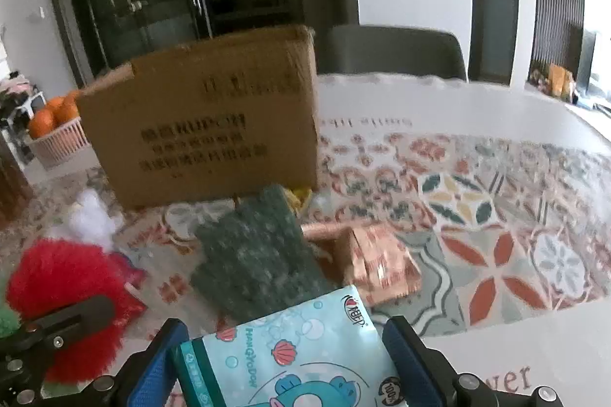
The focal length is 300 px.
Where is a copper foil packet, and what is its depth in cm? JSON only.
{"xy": [378, 265], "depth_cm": 20.5}
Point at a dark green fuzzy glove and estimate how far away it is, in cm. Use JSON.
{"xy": [255, 265], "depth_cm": 21.3}
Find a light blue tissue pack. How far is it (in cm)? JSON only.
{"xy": [295, 392], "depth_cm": 8.5}
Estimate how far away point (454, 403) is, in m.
0.06
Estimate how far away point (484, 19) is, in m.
2.00
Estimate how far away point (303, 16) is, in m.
1.28
